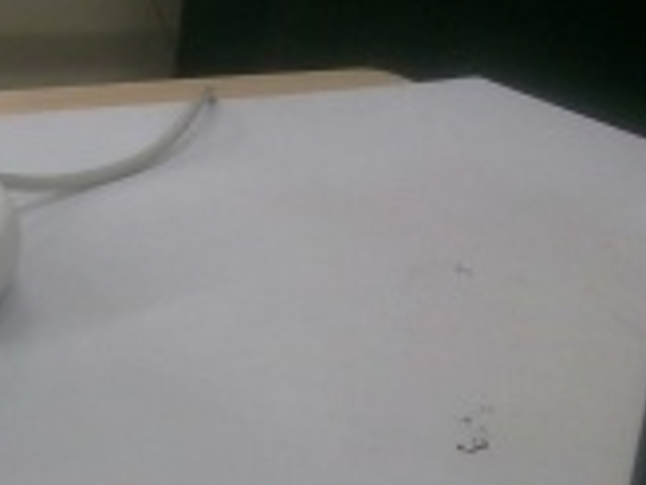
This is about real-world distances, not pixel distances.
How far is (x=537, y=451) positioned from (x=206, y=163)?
0.759 feet

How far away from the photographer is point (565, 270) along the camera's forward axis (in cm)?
41.3

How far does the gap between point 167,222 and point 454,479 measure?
6.78 inches

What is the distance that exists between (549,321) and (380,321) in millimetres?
75

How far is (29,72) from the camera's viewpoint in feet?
5.47

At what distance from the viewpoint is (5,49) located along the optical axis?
1606 millimetres

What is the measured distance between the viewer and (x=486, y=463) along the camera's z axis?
0.864 feet

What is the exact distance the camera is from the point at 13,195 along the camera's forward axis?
1.167 feet

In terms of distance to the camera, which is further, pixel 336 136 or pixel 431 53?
pixel 431 53

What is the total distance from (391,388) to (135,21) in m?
1.66

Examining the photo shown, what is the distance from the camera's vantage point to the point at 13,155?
392 millimetres

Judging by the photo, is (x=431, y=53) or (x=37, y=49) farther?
(x=37, y=49)

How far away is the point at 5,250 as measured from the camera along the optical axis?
0.27 m

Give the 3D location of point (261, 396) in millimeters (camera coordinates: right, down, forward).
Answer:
(-20, 48, 266)

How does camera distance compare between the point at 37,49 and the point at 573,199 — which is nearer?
the point at 573,199

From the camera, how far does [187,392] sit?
0.844ft

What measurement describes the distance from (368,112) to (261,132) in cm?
10.8

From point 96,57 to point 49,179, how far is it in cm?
150.6

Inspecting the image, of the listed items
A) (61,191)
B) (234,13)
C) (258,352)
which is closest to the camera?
(258,352)

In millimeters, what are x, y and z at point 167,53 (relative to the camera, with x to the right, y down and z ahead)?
(-350, -418, 1914)

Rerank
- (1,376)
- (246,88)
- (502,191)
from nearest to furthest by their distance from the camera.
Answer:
(1,376)
(502,191)
(246,88)

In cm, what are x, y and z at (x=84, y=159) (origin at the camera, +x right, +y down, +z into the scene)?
(-11.6, -4.0, 40.6)

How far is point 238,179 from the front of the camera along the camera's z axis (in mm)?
427
